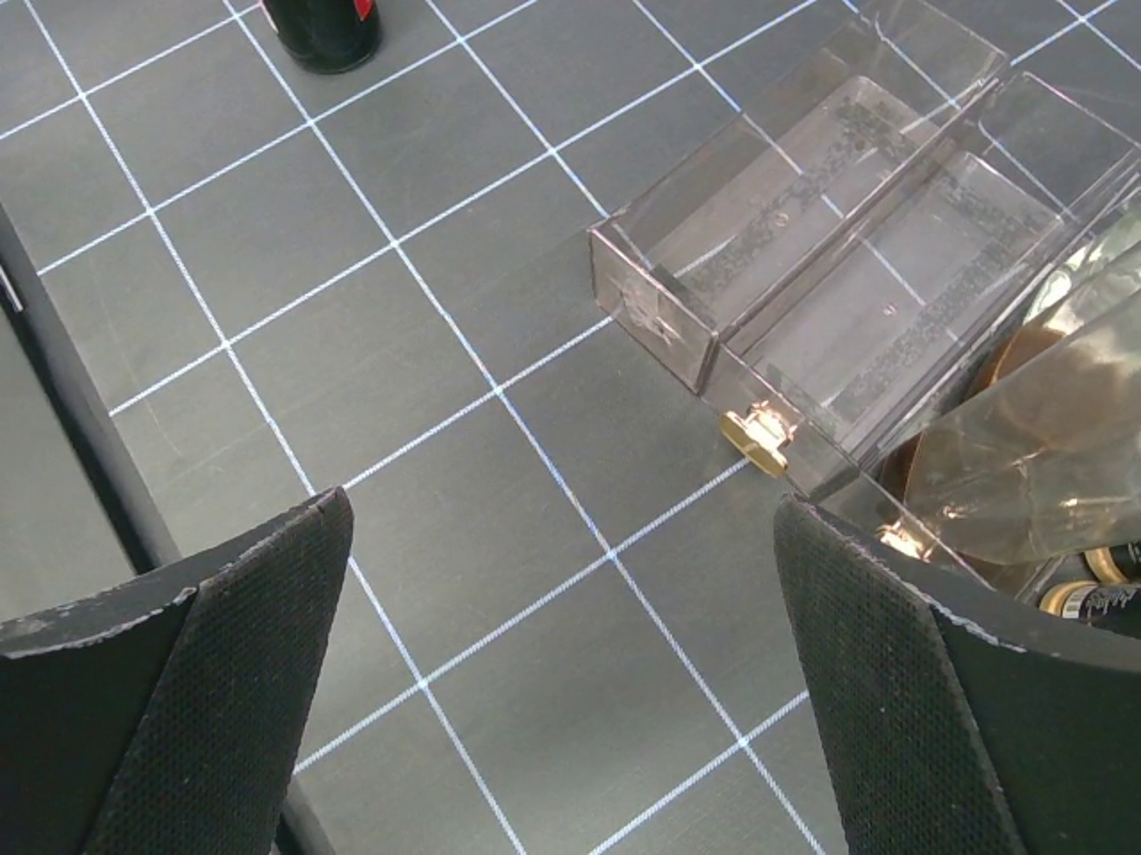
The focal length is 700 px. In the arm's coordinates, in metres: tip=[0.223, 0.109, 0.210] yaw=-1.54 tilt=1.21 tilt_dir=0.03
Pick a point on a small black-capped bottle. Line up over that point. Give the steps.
Small black-capped bottle: at (330, 36)
Going straight down, the gripper lands at: (571, 597)
Gap right in the picture ≈ -0.144 m
Gap up in the picture ≈ 0.321 m
Picture right, in the arm's axes = (cos(yaw), sin(yaw)) = (cos(-1.54), sin(-1.54)) = (0.031, -1.000)
Picture up, in the arm's axes = (-sin(yaw), cos(yaw)) = (1.000, 0.031)
Move = gap right × picture right + gap up × picture up = -0.144 × (0.031, -1.000) + 0.321 × (1.000, 0.031) = (0.317, 0.154) m
Target = tip + move = (0.223, 0.109) + (0.317, 0.154) = (0.540, 0.263) m
Distance to move = √(0.317² + 0.154²) = 0.352 m
Lined up before moving (within 0.02 m)? 0.352 ≥ 0.02, so no
